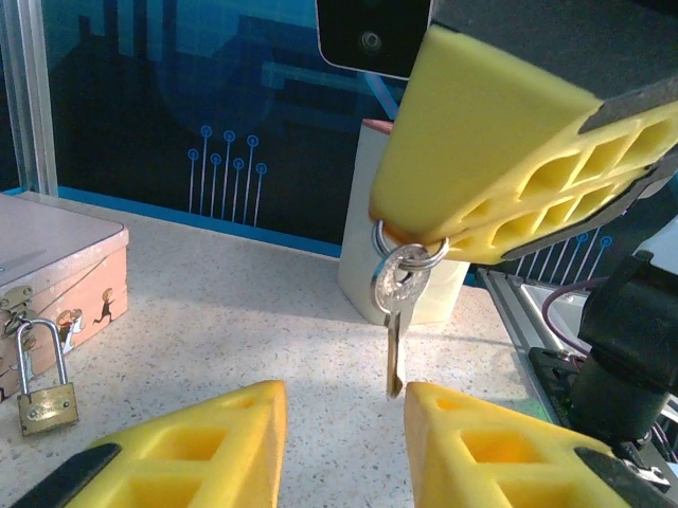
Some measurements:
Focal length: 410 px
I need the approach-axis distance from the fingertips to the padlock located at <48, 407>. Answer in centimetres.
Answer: Roughly 11.7 cm ahead of the tips.
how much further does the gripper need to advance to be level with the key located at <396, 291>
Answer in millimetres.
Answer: Roughly 6 mm.
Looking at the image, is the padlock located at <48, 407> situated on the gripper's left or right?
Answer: left
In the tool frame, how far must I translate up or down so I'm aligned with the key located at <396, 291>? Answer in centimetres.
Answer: The gripper should go 2.6 cm up.
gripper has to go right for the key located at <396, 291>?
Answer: yes
